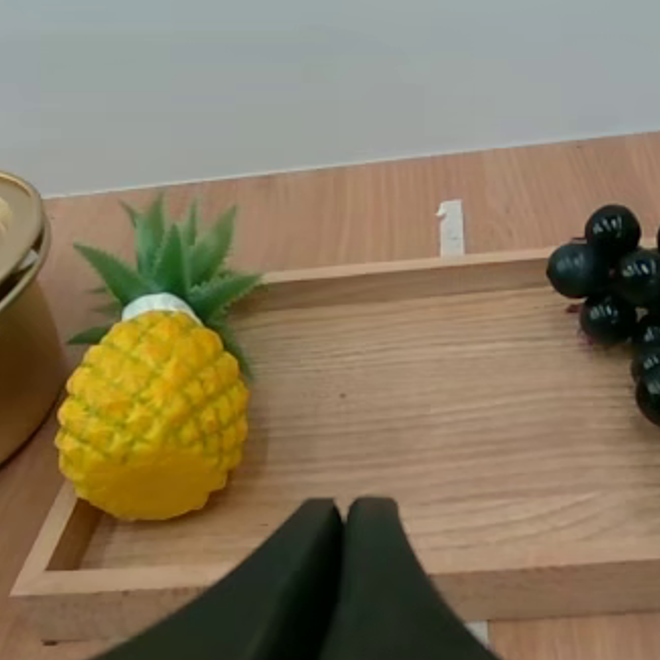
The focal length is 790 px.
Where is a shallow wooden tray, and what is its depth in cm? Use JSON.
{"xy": [437, 386], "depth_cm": 30.1}
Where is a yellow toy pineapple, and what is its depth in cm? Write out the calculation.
Location: (153, 411)
Edge pixels: (86, 353), (244, 366)
Span in the image = √((244 - 86)² + (366 - 353)²) = 159 px
Real span ≈ 5.0 cm
Depth = focal length · real span / span in the image = 790 · 5.0 / 159 = 24.8 cm
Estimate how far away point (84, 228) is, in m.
0.458
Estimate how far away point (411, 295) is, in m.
0.346
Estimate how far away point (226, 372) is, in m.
0.257
